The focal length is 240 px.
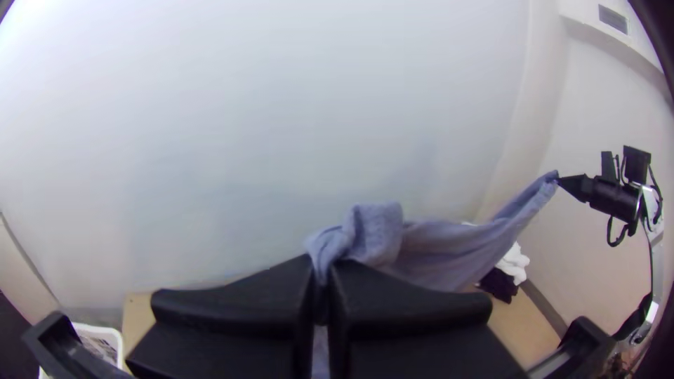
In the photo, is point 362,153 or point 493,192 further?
point 493,192

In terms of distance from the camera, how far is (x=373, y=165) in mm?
586

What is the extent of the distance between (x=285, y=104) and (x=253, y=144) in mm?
98

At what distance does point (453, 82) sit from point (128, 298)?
3.590ft

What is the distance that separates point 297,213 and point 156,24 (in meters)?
0.502

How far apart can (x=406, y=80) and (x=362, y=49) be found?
13.9cm

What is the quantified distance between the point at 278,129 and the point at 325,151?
117 mm

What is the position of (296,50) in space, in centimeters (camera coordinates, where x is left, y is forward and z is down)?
(4.1, 37.5, -25.5)

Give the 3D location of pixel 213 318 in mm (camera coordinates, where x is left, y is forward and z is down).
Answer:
(20, 37, 23)

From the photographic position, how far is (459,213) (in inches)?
35.69

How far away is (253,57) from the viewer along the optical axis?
35.6cm

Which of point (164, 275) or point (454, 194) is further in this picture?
point (454, 194)

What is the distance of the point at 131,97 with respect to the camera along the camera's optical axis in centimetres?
29.9

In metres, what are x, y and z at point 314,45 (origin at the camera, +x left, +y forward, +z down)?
(0.011, 0.381, -0.269)

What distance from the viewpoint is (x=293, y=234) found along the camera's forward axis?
60.6cm

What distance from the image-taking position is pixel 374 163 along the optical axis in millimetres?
584

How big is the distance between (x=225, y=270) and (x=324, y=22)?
2.022 ft

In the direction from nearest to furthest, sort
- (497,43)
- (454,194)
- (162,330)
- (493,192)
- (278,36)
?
(162,330)
(278,36)
(497,43)
(454,194)
(493,192)

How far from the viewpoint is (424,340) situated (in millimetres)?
39

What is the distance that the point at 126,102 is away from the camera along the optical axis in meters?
0.298

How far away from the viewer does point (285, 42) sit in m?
0.360

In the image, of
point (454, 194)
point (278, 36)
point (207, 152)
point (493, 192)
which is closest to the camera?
point (278, 36)
